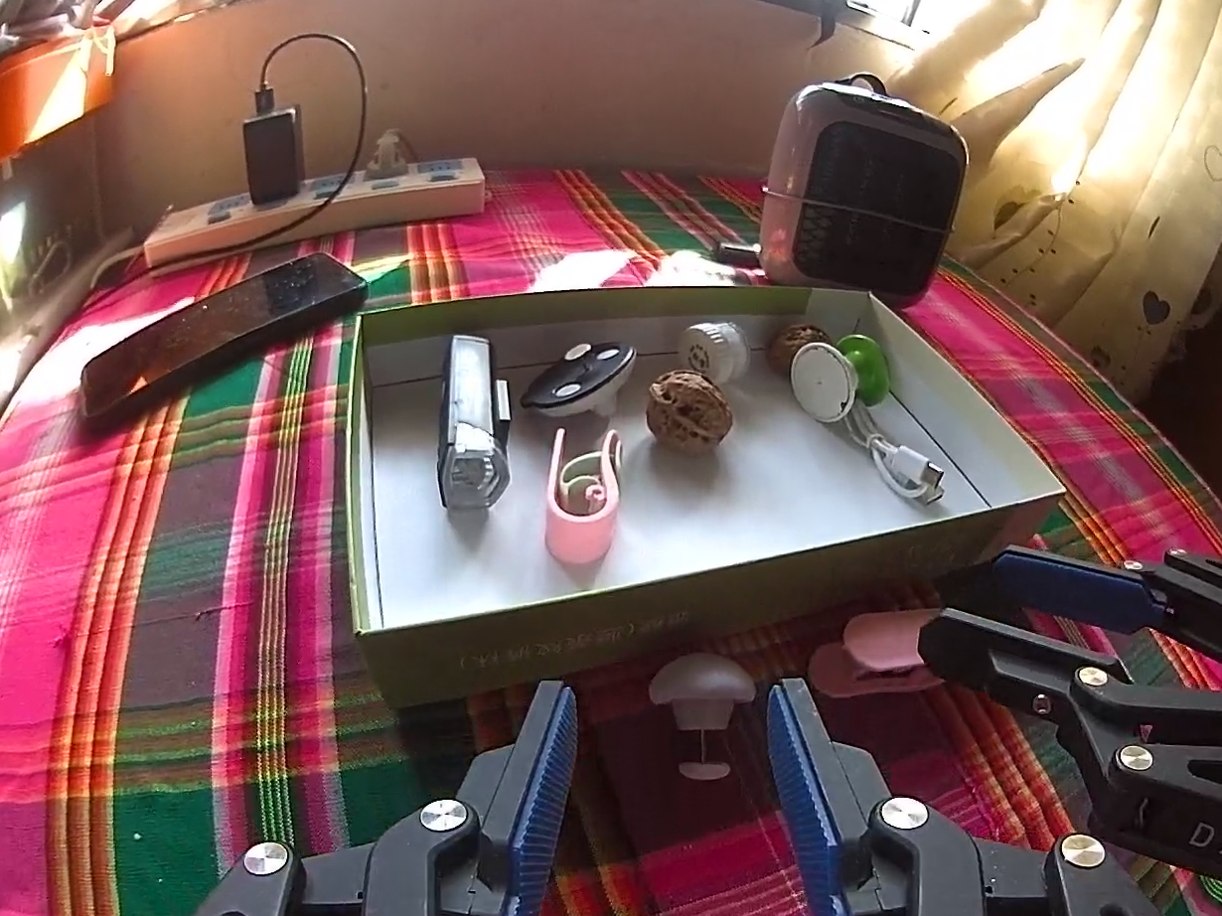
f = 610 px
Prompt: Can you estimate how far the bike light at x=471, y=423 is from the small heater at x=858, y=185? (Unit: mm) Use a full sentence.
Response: Between the small heater and the bike light, the distance is 256mm.

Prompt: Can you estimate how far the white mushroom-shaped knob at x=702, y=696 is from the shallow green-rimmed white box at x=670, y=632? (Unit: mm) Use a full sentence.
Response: Between the shallow green-rimmed white box and the white mushroom-shaped knob, the distance is 24mm.

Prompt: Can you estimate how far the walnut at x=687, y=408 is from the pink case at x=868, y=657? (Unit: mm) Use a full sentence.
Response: Between the pink case and the walnut, the distance is 106mm.

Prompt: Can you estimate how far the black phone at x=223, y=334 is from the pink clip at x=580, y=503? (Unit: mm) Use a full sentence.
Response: Between the pink clip and the black phone, the distance is 207mm.

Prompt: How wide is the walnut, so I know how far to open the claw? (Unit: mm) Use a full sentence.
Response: A gripper closing on the walnut needs an opening of about 32mm.

